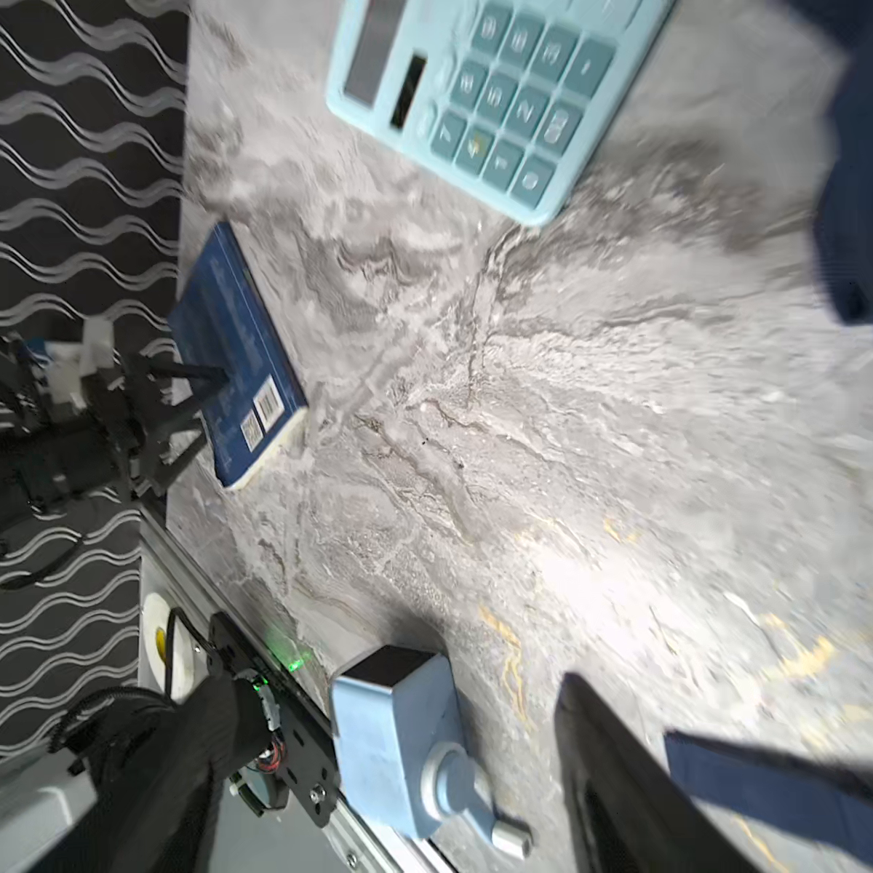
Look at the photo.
gripper has to go left to reach the calculator?
A. Yes
B. No
B. No

how much further does the gripper need to advance to be level with the calculator
A. 20.6 centimetres
B. 134.8 centimetres
C. 72.1 centimetres
D. 38.6 centimetres
A. 20.6 centimetres

up/down in my cam frame to face the calculator
A. up
B. down
A. up

